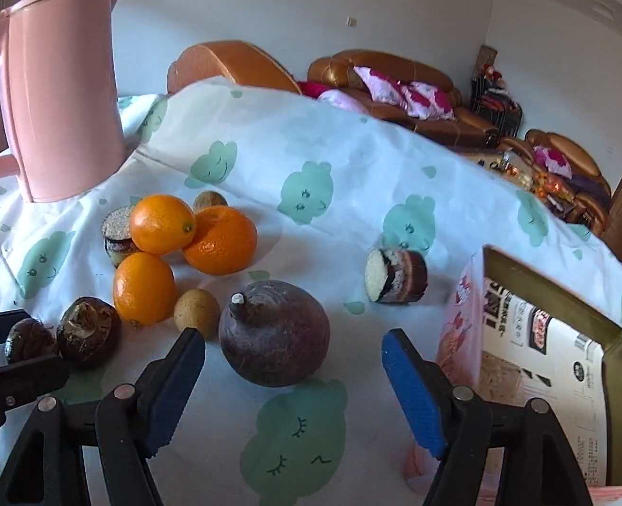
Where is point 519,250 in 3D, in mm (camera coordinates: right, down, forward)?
(180, -3, 204)

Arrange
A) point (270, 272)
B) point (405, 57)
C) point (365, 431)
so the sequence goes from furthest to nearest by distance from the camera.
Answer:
1. point (405, 57)
2. point (270, 272)
3. point (365, 431)

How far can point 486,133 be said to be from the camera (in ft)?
8.477

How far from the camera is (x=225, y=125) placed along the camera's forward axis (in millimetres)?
261

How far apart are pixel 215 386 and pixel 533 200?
305mm

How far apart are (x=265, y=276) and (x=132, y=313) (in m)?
0.084

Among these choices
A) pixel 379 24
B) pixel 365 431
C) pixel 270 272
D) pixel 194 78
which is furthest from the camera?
pixel 379 24

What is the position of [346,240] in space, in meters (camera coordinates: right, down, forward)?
(0.027, -0.010, 0.220)

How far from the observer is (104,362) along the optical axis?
0.380 ft

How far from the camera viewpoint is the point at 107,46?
0.176 metres

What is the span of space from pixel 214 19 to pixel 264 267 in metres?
2.262

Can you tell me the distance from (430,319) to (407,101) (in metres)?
2.440

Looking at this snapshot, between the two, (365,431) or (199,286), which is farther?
(199,286)

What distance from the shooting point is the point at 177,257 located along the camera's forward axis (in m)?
0.178

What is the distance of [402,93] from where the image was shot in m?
2.091

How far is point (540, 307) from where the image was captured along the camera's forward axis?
0.580ft

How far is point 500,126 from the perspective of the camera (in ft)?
9.341

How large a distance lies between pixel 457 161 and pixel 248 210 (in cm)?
18.9

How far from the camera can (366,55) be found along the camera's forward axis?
7.115ft

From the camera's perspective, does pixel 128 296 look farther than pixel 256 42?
No

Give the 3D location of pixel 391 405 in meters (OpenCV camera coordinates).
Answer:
(0.042, 0.077, 0.132)

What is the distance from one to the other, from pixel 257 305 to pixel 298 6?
259.4 cm
